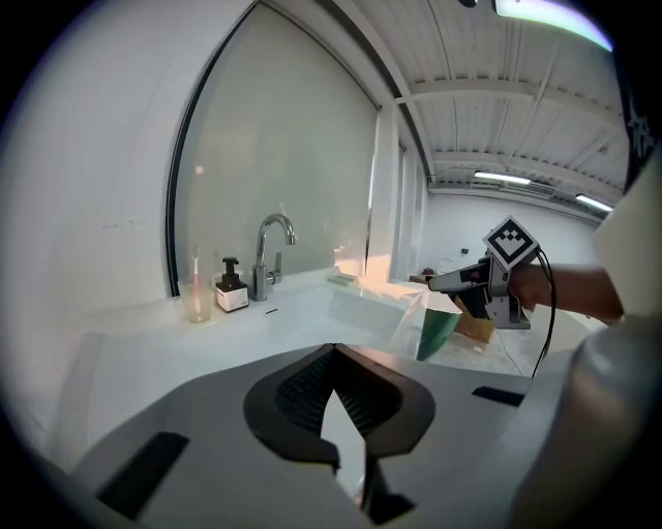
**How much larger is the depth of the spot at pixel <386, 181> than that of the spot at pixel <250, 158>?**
by 38.6 inches

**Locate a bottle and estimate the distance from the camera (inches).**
<231, 292>, 13.7 inches

